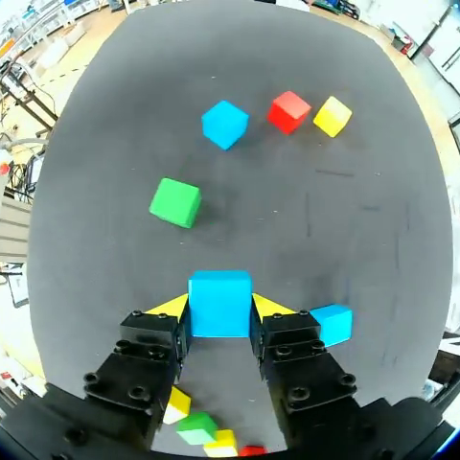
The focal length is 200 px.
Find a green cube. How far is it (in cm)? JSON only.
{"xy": [175, 203], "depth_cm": 14.5}
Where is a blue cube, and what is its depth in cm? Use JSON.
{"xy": [224, 122], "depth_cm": 15.9}
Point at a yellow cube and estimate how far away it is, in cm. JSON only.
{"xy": [333, 115], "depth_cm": 17.0}
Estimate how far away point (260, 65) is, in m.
0.21
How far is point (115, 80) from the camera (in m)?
0.20
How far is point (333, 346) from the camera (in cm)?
15.9
